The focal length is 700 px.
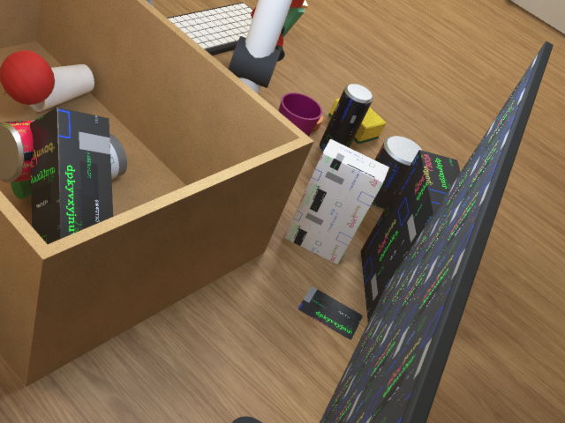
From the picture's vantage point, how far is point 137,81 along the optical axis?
3.586 ft

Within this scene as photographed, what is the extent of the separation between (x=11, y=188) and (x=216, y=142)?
0.290 m

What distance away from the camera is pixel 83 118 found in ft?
2.729

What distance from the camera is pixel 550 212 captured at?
1381 millimetres

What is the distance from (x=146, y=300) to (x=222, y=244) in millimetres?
126

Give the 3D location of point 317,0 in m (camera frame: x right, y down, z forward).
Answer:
(0.086, -0.522, 1.738)

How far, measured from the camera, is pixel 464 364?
102.2 cm

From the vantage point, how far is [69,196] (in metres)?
0.795

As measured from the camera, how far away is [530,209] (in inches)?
53.82

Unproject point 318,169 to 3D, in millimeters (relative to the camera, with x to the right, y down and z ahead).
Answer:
(50, -59, 995)

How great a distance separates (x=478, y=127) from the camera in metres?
1.535

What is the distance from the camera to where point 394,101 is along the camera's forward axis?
1.499 m

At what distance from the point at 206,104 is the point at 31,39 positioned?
43.6cm

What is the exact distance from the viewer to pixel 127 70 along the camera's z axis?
3.607 ft

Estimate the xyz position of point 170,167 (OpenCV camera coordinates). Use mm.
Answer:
(-178, -69, 1112)

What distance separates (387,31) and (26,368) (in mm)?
1273
